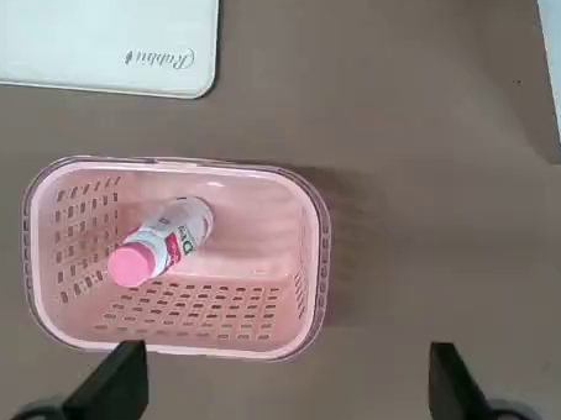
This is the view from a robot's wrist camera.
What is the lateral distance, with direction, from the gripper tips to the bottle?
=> 5.7 inches to the left
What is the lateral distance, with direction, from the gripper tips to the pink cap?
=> 6.4 inches to the left
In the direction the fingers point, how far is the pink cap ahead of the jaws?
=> 10.6 inches
